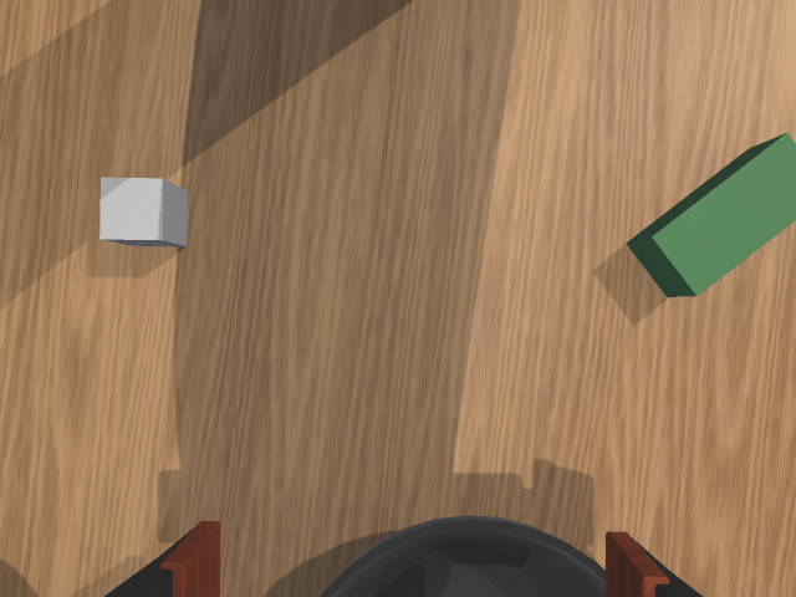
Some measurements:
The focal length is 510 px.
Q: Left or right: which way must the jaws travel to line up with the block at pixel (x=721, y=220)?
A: The answer is right.
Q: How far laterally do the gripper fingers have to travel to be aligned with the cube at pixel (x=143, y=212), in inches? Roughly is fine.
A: From here, 4 in left.
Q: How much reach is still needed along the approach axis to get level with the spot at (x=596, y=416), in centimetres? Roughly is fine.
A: Looks like 8 cm.
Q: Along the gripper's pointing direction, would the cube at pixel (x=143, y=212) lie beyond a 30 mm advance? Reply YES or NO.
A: YES
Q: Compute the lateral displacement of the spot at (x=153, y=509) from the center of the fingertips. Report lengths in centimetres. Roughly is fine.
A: Something like 11 cm left.
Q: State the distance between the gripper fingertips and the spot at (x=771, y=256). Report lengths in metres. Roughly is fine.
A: It measures 0.20 m.
